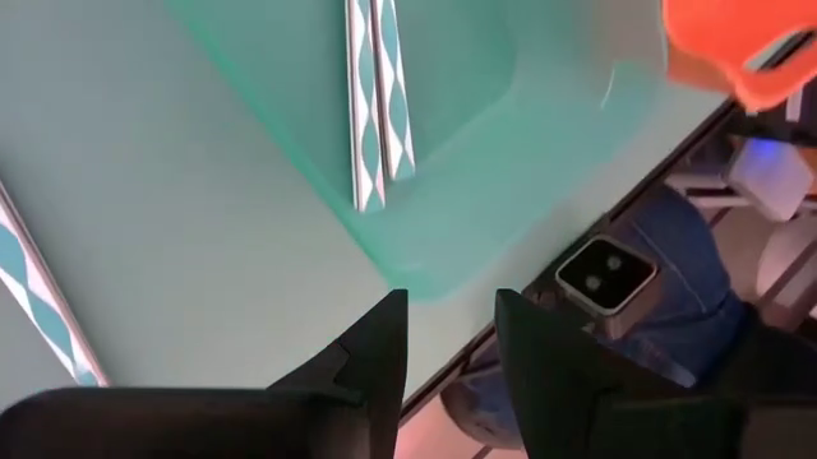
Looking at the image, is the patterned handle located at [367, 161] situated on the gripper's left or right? Left
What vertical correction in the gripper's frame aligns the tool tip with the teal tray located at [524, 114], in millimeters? Up 40 mm
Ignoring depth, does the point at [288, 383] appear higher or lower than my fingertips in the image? Lower
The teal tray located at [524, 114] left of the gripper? No
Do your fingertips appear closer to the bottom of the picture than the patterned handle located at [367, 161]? Yes
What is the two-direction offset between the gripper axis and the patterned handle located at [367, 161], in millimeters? Left 30 mm, then up 24 mm
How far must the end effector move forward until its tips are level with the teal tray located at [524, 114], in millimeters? 132 mm
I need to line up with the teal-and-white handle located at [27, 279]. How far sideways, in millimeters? Left 138 mm
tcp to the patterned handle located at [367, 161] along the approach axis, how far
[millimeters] 80 mm
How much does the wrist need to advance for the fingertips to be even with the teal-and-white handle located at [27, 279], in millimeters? 25 mm
